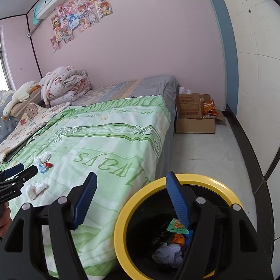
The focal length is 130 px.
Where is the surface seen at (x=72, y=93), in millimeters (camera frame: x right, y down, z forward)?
(-831, -575, 1411)

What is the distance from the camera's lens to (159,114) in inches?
24.73

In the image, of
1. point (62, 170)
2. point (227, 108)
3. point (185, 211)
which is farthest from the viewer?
point (227, 108)

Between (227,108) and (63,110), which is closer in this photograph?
(63,110)

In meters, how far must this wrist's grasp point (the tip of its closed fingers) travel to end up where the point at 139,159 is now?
0.249

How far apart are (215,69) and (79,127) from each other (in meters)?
1.487

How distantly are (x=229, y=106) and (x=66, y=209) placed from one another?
164.1cm

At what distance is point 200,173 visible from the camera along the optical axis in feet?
2.971

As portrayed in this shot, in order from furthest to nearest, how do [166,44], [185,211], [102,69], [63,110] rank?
[102,69] → [166,44] → [63,110] → [185,211]

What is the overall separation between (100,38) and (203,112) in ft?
5.130

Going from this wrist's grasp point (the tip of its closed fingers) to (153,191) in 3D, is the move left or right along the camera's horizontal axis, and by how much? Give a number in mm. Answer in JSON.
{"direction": "right", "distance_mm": 40}

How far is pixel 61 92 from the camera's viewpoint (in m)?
1.337

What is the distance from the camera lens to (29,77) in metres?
1.632

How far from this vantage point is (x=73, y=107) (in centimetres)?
107.2

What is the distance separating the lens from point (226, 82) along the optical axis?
3.910 feet

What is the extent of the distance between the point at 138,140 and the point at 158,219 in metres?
0.281

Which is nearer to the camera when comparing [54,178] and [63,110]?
[54,178]

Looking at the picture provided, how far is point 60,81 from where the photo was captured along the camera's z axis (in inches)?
48.55

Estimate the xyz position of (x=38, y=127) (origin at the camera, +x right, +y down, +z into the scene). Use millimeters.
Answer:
(-813, -104, 837)

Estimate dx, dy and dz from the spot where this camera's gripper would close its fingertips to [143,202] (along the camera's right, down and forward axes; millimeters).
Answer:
(17, 110, 157)

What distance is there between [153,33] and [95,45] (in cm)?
79.1

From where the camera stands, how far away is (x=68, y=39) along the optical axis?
4.377 ft

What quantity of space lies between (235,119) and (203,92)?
0.533m

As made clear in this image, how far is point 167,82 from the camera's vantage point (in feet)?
3.506

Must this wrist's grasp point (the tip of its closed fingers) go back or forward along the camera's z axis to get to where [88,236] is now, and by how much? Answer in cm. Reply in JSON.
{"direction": "forward", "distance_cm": 8.0}

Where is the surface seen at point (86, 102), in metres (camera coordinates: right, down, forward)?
(-0.521, -0.366, 1.186)
